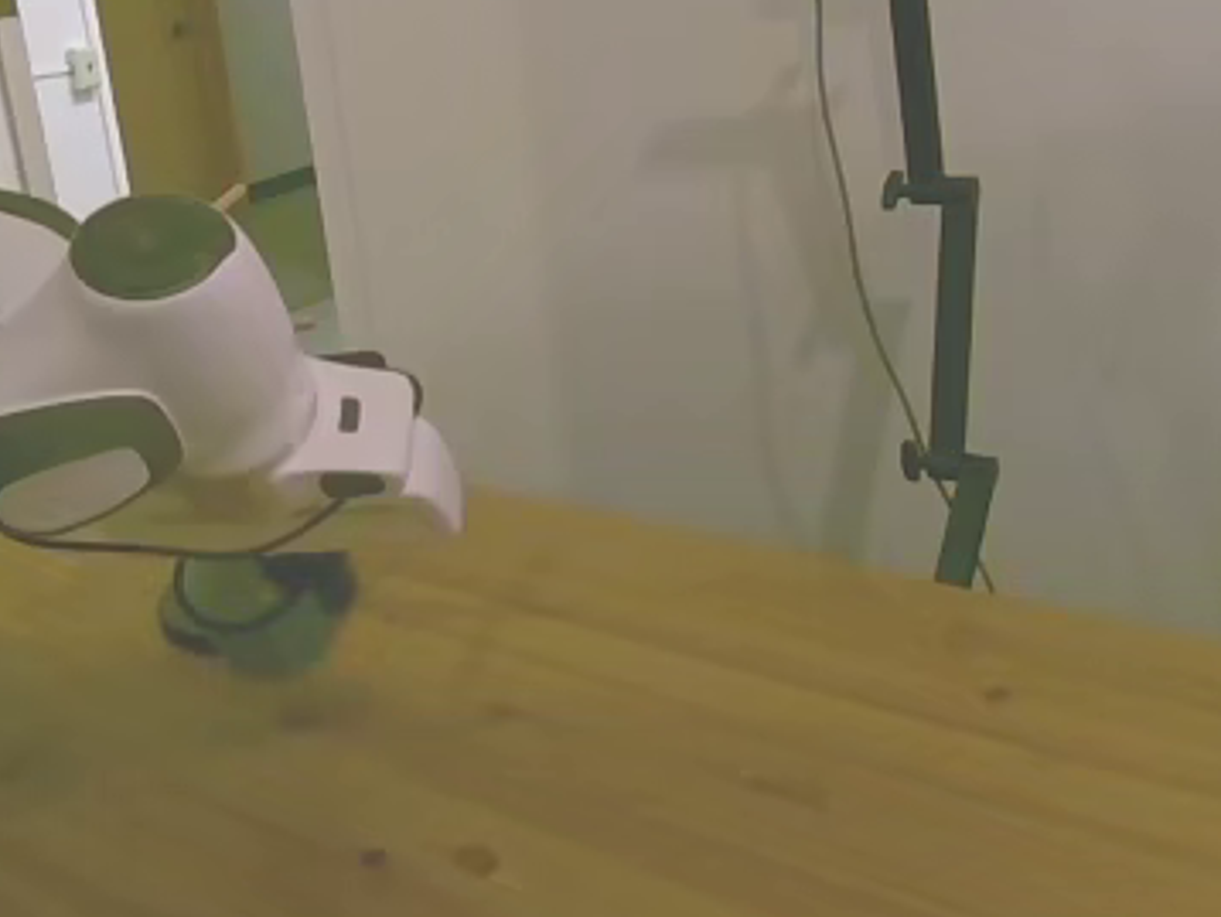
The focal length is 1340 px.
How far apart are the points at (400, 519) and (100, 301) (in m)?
0.23
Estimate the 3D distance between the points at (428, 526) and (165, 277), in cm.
23.7
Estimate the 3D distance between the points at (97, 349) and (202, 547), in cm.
21.6
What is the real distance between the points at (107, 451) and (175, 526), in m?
0.17
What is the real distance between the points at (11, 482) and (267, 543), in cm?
20.1
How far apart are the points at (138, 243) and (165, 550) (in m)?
0.25
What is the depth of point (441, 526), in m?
0.72
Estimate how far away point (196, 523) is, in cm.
73.8
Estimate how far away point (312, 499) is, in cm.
67.6
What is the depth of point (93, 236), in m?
0.59
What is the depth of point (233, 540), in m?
0.75
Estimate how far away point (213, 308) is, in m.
0.58
